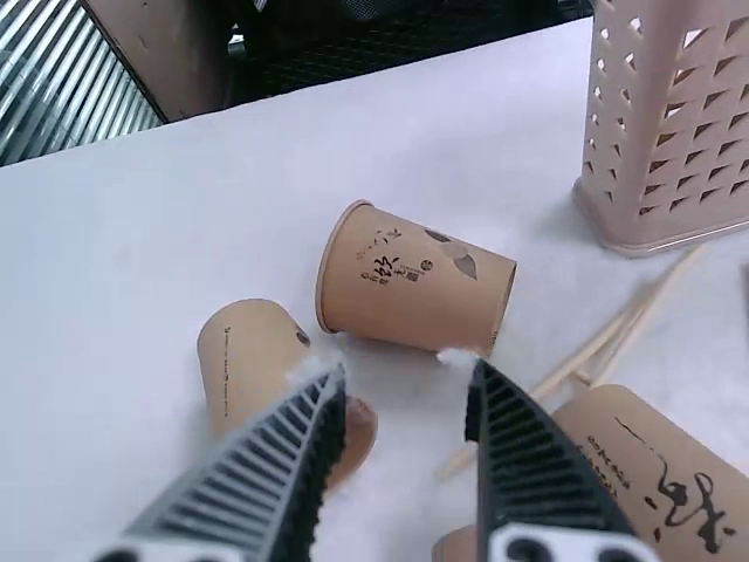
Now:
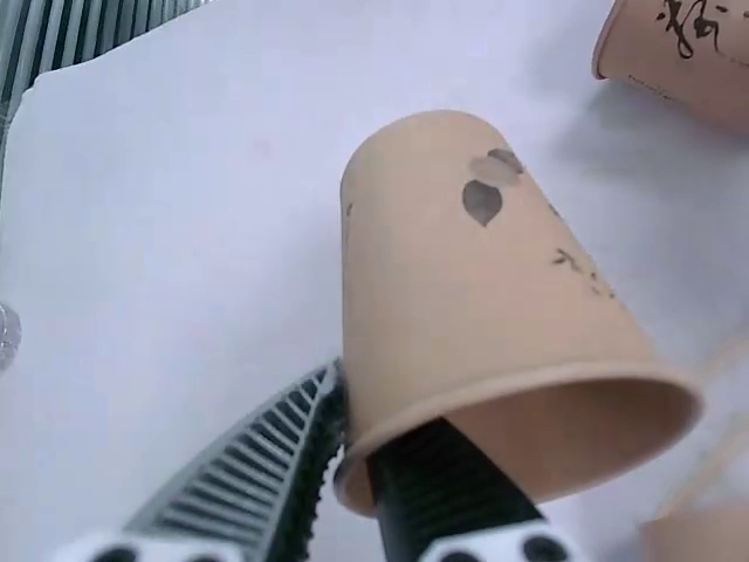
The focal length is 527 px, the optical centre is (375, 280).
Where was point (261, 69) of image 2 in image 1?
[147, 189]
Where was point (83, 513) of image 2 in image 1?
out of view
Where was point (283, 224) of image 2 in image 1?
[135, 315]
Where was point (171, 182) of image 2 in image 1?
[32, 275]
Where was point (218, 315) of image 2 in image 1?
[43, 400]
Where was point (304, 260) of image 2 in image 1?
[147, 347]
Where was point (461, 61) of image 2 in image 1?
[317, 195]
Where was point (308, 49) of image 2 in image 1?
[192, 177]
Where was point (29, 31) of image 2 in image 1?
out of view
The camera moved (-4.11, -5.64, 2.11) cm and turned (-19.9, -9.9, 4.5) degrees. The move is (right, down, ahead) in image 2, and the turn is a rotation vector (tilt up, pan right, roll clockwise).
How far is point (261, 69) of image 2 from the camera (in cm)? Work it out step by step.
In image 1: (147, 189)
Lens distortion: small
Corrected for the turn = (147, 189) rotated by (19.9, 9.9, -4.5) degrees = (215, 9)
Parallax in y = 9 - 69 = -60 px
Pixels from centre = 9 - 280 = -271 px
Depth = (focal length * move down - pixels from centre * move ahead) / parallax = (527 * (-5.64) - (-271) * 2.11) / (-60) = (-2972.28 - (-571.81)) / (-60) = -2400.47 / (-60) = 40.0 cm
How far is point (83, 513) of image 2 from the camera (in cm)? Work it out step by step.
In image 1: out of view, so can't triangulate
Estimated depth: about 34.2 cm
